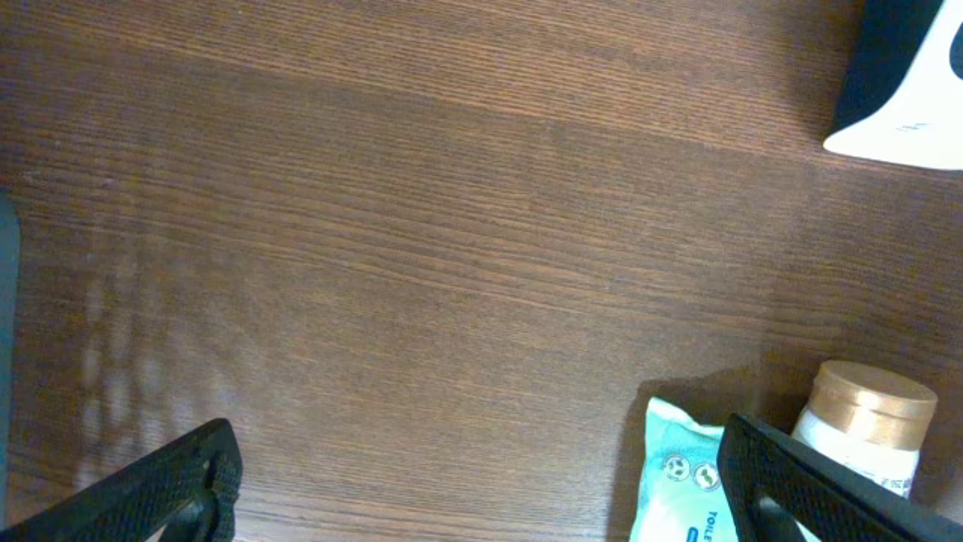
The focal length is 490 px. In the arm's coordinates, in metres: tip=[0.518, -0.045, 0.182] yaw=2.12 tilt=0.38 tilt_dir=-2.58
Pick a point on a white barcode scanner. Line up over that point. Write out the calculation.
White barcode scanner: at (903, 76)
Going straight down, the gripper lands at: (482, 303)
Gap right in the image ≈ 0.184 m
Gap up in the image ≈ 0.111 m
Image right, in the arm's axes = (cos(yaw), sin(yaw)) = (cos(2.12), sin(2.12)) = (-0.522, 0.853)
Image up, in the arm's axes = (-sin(yaw), cos(yaw)) = (-0.853, -0.522)
Move = gap right × image right + gap up × image up = 0.184 × (-0.522, 0.853) + 0.111 × (-0.853, -0.522) = (-0.191, 0.099) m
Goal = tip + move = (0.518, -0.045) + (-0.191, 0.099) = (0.327, 0.054) m
Length of the move = √((-0.191)² + 0.099²) = 0.215 m
Lined up already (within 0.02 m)? 0.215 ≥ 0.02, so no
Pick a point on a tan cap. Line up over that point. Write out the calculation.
Tan cap: at (865, 414)
Going straight down, the gripper lands at: (482, 303)
Gap right in the image ≈ 0.193 m
Gap up in the image ≈ -0.047 m
Image right, in the arm's axes = (cos(yaw), sin(yaw)) = (cos(2.12), sin(2.12)) = (-0.522, 0.853)
Image up, in the arm's axes = (-sin(yaw), cos(yaw)) = (-0.853, -0.522)
Move = gap right × image right + gap up × image up = 0.193 × (-0.522, 0.853) + (-0.047) × (-0.853, -0.522) = (-0.061, 0.189) m
Goal = tip + move = (0.518, -0.045) + (-0.061, 0.189) = (0.457, 0.144) m
Length of the move = √((-0.061)² + 0.189²) = 0.199 m
Lined up already (within 0.02 m)? 0.199 ≥ 0.02, so no
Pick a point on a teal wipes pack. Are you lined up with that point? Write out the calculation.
Teal wipes pack: at (685, 482)
Going straight down, the gripper lands at: (482, 303)
Gap right in the image ≈ 0.112 m
Gap up in the image ≈ -0.093 m
Image right, in the arm's axes = (cos(yaw), sin(yaw)) = (cos(2.12), sin(2.12)) = (-0.522, 0.853)
Image up, in the arm's axes = (-sin(yaw), cos(yaw)) = (-0.853, -0.522)
Move = gap right × image right + gap up × image up = 0.112 × (-0.522, 0.853) + (-0.093) × (-0.853, -0.522) = (0.021, 0.144) m
Goal = tip + move = (0.518, -0.045) + (0.021, 0.144) = (0.539, 0.099) m
Length of the move = √(0.021² + 0.144²) = 0.146 m
Lined up (within 0.02 m)? 0.146 ≥ 0.02, so no
